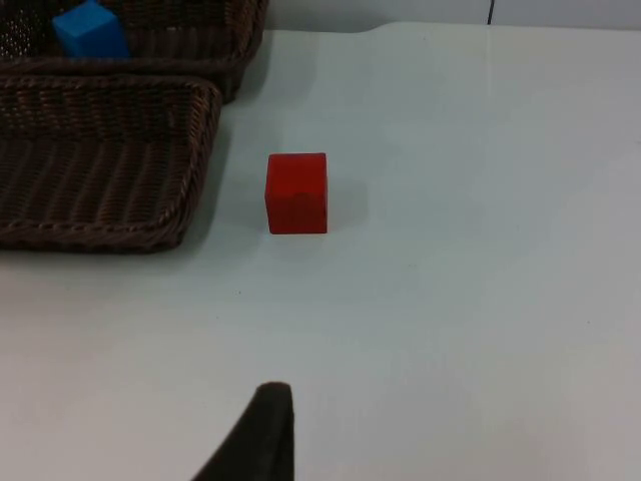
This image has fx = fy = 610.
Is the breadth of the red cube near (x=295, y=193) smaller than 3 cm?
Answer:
No.
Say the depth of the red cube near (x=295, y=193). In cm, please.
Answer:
Roughly 48 cm.
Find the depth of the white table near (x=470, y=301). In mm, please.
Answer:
Roughly 468 mm.
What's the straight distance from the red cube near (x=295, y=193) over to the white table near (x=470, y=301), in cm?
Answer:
Roughly 16 cm.
